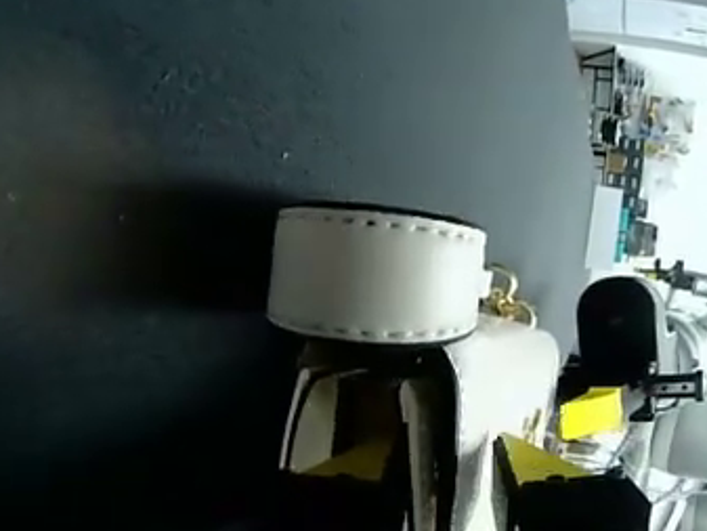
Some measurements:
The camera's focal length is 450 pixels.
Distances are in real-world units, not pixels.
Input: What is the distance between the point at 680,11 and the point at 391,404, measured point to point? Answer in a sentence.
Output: They're about 505.6 centimeters apart.
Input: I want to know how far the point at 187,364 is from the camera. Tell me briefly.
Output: Estimated at 8.3 centimeters.
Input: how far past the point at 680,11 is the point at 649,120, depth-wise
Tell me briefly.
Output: Roughly 141.2 centimeters.
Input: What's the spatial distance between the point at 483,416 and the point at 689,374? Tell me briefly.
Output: ~23.0 centimeters
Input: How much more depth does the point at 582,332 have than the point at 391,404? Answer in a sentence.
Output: The point at 582,332 is 22.0 centimeters farther back.
